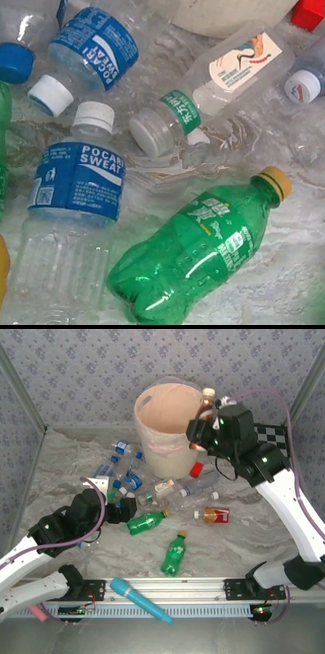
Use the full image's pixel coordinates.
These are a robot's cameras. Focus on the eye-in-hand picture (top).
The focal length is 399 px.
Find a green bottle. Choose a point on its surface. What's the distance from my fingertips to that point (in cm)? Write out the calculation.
Where the fingertips would meet: pixel (204, 254), depth ≈ 9.3 cm
Green bottle: pixel (194, 261), depth ≈ 26.8 cm
Forward = object depth - fingertip depth = 26.8 - 9.3 = 17.5 cm
Right of the fingertips ≈ -0.4 cm
Down from the fingertips ≈ 7.1 cm
Total distance = sqrt(forward^2 + right^2 + down^2) = sqrt(17.5^2 + (-0.4)^2 + 7.1^2) = 18.9 cm
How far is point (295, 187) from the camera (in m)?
0.380
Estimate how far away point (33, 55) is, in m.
0.329
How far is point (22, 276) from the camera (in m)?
0.245
